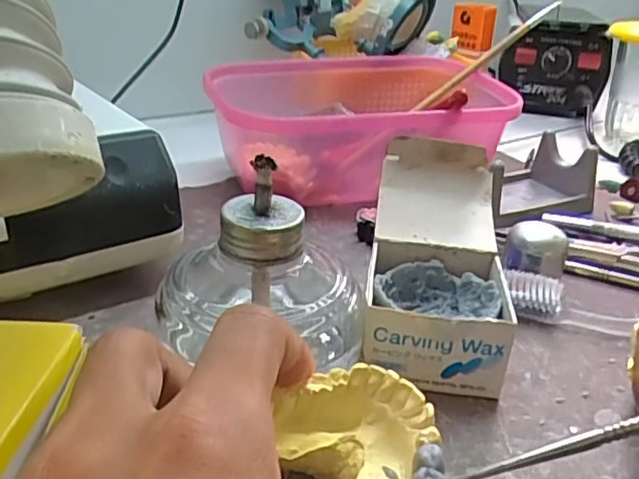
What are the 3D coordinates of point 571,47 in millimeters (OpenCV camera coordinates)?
(240, -182, 583)

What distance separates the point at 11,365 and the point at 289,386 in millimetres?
82

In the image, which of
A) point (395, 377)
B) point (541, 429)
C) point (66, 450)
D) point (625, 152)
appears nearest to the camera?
point (66, 450)

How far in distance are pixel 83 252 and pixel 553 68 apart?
0.502 m

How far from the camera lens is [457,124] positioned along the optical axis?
0.365 m

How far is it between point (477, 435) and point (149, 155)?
0.581ft

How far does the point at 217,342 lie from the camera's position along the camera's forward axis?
0.134m

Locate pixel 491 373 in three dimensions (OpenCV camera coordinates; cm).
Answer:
(6.4, 4.9, 22.5)

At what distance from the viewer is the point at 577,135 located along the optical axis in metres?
0.573

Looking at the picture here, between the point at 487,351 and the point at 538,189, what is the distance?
0.225 meters

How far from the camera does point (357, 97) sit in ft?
1.504

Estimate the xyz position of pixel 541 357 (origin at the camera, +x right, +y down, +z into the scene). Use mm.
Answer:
(93, 49, 257)

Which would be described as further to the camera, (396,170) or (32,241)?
(396,170)

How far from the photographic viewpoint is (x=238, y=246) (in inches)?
7.90

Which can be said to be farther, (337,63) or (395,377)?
(337,63)

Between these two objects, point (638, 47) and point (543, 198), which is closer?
point (543, 198)

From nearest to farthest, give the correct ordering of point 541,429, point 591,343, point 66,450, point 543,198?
1. point 66,450
2. point 541,429
3. point 591,343
4. point 543,198

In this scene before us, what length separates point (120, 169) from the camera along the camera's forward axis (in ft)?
0.853

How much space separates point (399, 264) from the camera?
0.263 metres

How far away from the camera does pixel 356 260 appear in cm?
32.2

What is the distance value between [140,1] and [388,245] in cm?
38.4

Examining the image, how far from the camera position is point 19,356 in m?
0.184
